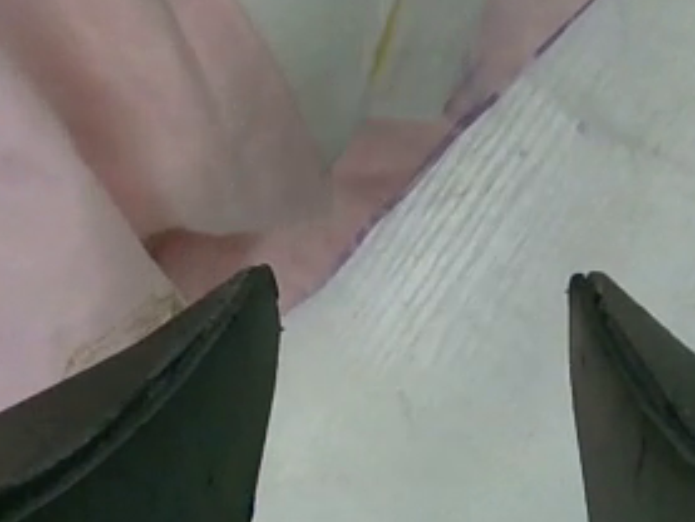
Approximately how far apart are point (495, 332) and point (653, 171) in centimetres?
7.4

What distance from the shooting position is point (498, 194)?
1.022 ft

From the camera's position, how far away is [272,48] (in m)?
0.214

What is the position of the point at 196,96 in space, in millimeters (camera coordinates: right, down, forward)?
(-31, -34, 208)

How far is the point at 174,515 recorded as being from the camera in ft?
0.326

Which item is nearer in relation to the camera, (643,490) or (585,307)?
(643,490)

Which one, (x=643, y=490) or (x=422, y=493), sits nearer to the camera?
(x=643, y=490)

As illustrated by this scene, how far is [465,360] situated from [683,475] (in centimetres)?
25.1

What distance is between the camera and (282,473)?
330mm

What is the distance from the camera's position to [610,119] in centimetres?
30.9

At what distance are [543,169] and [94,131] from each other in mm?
155

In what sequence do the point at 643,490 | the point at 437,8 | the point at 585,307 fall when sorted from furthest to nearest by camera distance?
1. the point at 437,8
2. the point at 585,307
3. the point at 643,490

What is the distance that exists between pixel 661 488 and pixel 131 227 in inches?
5.69

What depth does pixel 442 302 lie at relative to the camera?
0.319 m

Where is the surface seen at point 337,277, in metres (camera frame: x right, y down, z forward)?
(-0.002, 0.005, 0.314)

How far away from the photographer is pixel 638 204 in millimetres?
317

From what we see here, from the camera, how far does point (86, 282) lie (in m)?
0.197

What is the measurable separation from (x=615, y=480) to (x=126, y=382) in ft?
0.167

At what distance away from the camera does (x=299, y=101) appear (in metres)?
0.225

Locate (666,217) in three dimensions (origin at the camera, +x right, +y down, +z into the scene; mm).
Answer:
(106, -14, 319)

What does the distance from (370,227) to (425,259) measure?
21 mm

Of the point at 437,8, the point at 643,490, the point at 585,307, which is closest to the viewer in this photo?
the point at 643,490

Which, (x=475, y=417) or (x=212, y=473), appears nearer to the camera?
(x=212, y=473)
